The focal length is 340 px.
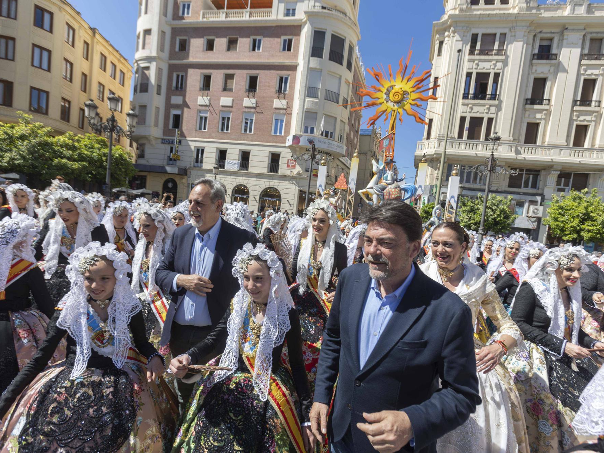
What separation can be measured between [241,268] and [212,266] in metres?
0.75

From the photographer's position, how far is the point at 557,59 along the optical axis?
81.8ft

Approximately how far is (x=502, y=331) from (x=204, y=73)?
31274 millimetres

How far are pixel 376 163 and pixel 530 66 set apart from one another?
2122 cm

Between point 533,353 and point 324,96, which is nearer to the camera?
point 533,353

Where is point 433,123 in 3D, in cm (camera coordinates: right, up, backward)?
(1052, 827, -2718)

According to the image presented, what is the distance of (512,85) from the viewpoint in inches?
991

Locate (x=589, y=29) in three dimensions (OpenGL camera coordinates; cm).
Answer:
(2089, 1428, -2460)

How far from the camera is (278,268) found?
2.57 metres

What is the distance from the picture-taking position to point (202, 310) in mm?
3042

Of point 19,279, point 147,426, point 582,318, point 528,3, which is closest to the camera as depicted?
point 147,426

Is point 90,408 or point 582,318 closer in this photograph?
point 90,408

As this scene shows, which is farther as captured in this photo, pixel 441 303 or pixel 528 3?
pixel 528 3

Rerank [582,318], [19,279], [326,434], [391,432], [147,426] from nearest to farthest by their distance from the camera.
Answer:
[391,432] < [326,434] < [147,426] < [19,279] < [582,318]

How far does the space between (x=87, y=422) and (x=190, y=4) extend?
3439 cm

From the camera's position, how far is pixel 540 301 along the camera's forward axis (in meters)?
3.33

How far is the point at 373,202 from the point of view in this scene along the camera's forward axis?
39.4 ft

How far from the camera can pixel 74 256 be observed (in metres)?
2.46

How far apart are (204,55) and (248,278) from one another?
31.2 m

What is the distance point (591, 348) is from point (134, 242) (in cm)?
623

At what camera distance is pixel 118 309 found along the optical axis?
2.49 meters

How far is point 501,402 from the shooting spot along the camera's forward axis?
8.66 ft

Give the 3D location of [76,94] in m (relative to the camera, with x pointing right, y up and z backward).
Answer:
(-18.78, 10.98, -28.45)
